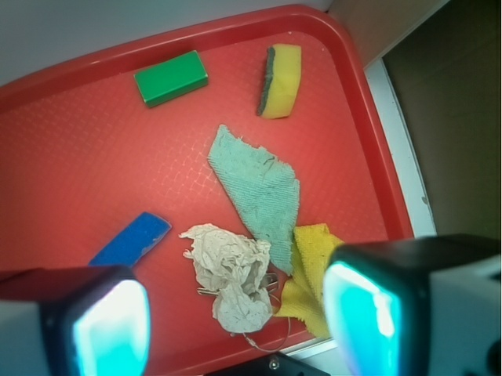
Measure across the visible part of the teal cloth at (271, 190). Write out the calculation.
Actual size ≈ 5.9 cm
Opposite edges: (237, 210), (295, 177)
Size in the image = sqrt((295 - 237)^2 + (210 - 177)^2) = 67 px
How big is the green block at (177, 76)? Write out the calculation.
Actual size ≈ 5.9 cm
Opposite edges: (140, 91), (203, 66)
Size in the image = sqrt((203 - 140)^2 + (91 - 66)^2) = 68 px
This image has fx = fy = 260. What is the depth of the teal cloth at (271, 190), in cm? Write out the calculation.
Depth = focal length * actual size / size in the image = 260 * 5.9 / 67 = 22.9 cm
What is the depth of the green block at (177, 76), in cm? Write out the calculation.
Depth = focal length * actual size / size in the image = 260 * 5.9 / 68 = 22.6 cm
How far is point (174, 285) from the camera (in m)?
0.229
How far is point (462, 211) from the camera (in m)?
0.226
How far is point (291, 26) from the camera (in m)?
0.240
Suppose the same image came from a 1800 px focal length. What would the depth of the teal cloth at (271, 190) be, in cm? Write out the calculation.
Depth = focal length * actual size / size in the image = 1800 * 5.9 / 67 = 158.5 cm
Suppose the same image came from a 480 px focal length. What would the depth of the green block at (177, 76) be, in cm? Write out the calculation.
Depth = focal length * actual size / size in the image = 480 * 5.9 / 68 = 41.6 cm
